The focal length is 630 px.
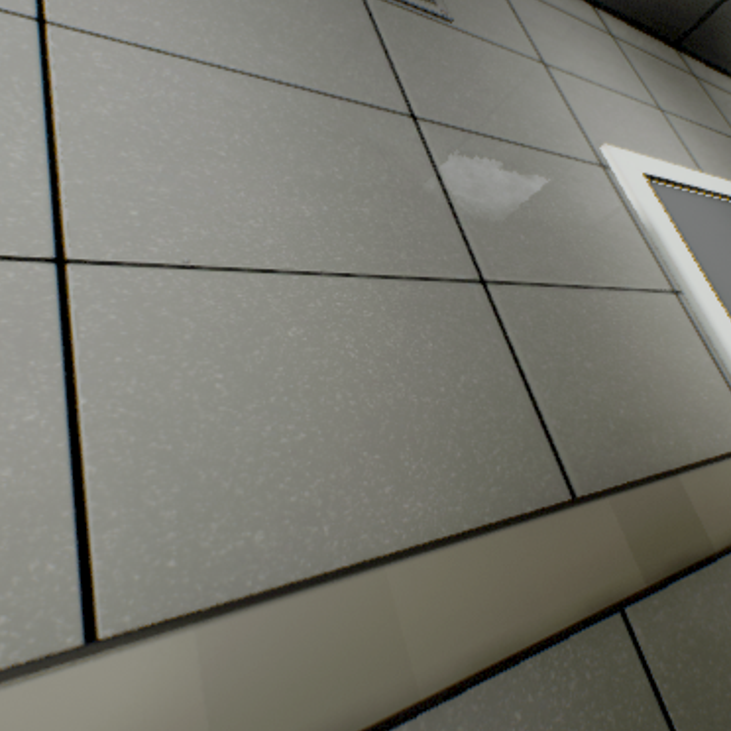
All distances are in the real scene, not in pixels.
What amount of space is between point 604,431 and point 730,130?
261cm

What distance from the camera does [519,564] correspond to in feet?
3.23

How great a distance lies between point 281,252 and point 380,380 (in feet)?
0.91

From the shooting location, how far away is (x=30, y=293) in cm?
84

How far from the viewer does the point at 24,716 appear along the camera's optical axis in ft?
2.07

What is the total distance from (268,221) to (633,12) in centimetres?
284

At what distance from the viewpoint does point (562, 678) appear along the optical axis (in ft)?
3.29

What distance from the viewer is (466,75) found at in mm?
1756

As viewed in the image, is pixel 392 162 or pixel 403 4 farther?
pixel 403 4

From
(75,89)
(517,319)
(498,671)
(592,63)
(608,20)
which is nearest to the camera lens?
(498,671)

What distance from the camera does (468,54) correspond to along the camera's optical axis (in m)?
1.83

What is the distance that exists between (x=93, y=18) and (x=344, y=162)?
52 centimetres

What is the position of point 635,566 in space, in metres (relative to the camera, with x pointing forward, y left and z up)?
(1.11, -0.47, -0.34)

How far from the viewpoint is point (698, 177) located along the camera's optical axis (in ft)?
7.64

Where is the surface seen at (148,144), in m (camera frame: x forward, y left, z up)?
(1.04, 0.36, 0.37)

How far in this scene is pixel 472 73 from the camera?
1783mm

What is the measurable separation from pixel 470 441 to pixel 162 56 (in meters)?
0.91

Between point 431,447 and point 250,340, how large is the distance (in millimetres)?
343

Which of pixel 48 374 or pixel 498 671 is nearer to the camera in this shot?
pixel 48 374

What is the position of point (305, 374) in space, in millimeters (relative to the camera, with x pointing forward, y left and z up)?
(1001, 90, -7)

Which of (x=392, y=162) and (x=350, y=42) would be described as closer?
(x=392, y=162)

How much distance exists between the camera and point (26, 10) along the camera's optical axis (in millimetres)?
1030

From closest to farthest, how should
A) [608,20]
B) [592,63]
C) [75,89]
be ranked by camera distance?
1. [75,89]
2. [592,63]
3. [608,20]
